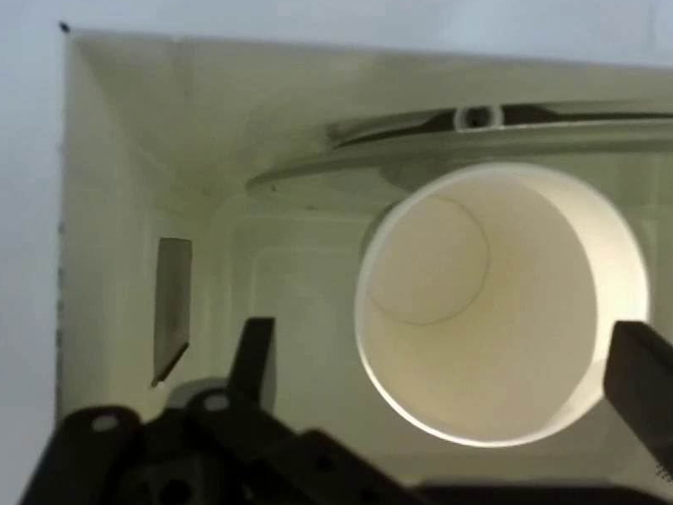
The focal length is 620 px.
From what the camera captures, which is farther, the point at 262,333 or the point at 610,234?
the point at 610,234

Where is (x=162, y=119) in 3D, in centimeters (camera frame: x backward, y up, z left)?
(-16.1, 3.5, 4.6)

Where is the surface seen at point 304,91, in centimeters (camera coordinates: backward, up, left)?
(-14.3, 3.7, 0.7)

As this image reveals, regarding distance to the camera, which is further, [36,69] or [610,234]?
[610,234]

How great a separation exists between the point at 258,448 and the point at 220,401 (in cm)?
2.0

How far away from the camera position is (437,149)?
0.584ft

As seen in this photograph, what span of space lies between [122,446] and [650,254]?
41.2cm

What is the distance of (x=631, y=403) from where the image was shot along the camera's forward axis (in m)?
0.147

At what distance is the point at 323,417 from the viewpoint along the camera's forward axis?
0.421 m

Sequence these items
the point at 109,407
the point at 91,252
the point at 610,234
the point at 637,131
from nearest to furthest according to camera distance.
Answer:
the point at 109,407 → the point at 91,252 → the point at 637,131 → the point at 610,234

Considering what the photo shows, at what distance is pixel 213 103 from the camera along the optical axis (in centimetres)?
15.2

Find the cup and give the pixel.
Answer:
[495, 316]

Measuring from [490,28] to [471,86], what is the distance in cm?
2.0

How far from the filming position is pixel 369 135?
0.604 ft

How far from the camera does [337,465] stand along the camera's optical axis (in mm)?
89

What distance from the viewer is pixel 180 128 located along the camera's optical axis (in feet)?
0.568

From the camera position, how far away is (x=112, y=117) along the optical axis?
143mm

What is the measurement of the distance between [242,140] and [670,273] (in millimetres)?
339
